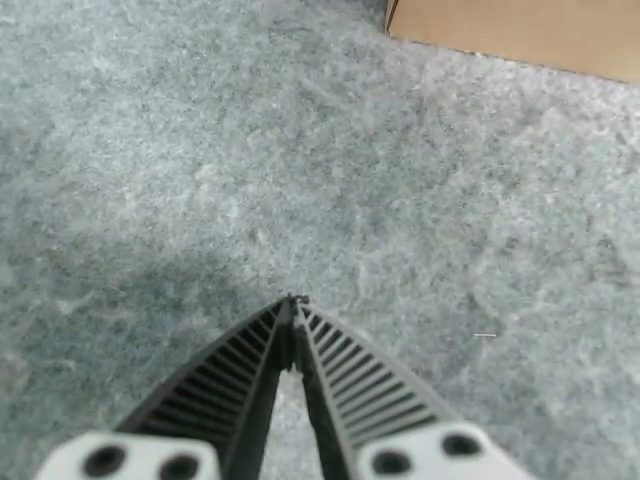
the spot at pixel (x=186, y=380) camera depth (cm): 9.4
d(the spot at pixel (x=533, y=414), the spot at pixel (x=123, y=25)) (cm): 22.5
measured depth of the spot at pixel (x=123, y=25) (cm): 19.3
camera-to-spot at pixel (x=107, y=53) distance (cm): 18.8
